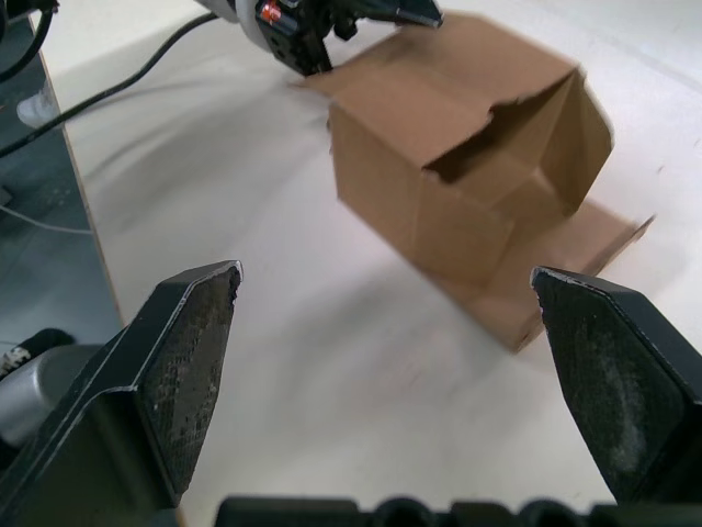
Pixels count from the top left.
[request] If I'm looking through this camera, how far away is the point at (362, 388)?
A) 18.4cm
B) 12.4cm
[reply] A
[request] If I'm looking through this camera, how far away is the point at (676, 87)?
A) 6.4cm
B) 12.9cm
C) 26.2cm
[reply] C
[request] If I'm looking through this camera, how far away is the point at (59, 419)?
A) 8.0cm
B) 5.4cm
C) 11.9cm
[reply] B
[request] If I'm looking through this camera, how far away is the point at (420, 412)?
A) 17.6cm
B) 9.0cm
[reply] A
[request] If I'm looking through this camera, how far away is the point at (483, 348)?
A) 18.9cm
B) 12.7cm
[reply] A
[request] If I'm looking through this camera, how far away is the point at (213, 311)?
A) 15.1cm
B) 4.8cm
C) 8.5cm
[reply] C
